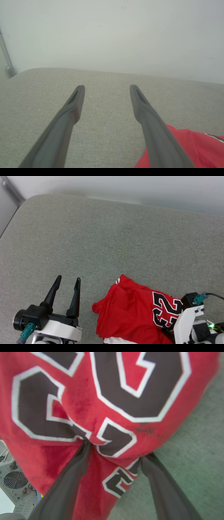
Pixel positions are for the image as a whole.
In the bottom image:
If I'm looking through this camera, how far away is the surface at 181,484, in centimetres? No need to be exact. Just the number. 8
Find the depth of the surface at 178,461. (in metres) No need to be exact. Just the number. 0.07
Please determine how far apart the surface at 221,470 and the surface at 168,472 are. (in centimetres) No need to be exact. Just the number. 3
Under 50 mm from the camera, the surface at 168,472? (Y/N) N
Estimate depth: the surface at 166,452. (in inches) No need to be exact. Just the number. 3
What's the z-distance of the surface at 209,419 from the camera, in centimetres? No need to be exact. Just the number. 6
